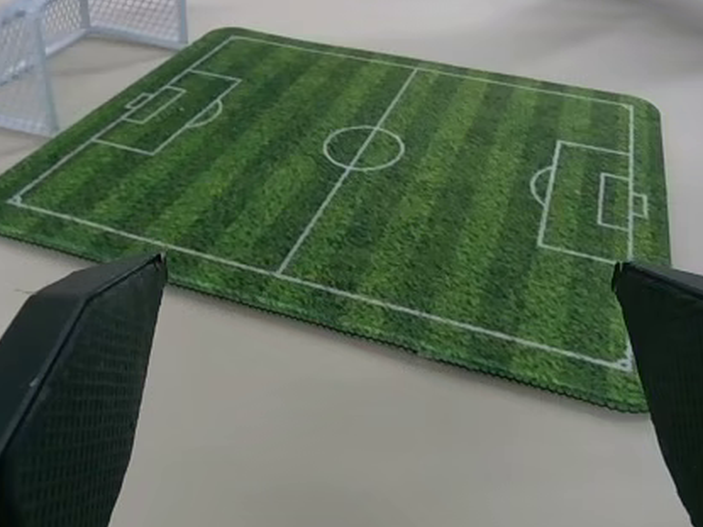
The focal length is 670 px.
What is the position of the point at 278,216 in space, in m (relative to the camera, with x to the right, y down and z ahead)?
(-0.025, -0.017, 0.233)

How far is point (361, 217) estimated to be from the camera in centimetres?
23.3

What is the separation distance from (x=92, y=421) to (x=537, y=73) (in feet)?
1.023

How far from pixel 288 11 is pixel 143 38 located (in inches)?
3.63

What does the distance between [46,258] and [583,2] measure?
368 millimetres

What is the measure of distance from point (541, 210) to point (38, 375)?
0.669 ft

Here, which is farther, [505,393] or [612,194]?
[612,194]

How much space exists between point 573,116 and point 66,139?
218mm

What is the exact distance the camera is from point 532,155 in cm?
27.0

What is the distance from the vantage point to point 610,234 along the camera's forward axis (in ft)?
0.755

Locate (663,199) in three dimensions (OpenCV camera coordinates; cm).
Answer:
(11.7, -2.4, 25.0)

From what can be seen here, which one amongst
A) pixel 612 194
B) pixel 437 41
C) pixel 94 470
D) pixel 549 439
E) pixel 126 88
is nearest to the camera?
pixel 94 470

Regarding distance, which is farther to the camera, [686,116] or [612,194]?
[686,116]

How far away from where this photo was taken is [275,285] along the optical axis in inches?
8.05

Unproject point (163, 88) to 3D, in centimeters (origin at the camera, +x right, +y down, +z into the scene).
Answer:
(-8.7, -8.1, 30.6)

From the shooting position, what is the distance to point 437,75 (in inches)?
12.89

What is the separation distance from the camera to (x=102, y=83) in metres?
0.312

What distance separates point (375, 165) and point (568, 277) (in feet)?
0.287

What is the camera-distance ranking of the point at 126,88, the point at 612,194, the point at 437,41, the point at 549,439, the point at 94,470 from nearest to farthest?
the point at 94,470 → the point at 549,439 → the point at 612,194 → the point at 126,88 → the point at 437,41

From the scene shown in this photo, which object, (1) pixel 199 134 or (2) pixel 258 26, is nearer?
(1) pixel 199 134

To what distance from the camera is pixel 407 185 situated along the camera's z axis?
250 mm

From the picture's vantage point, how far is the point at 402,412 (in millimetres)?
173

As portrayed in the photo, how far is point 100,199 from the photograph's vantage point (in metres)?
0.236
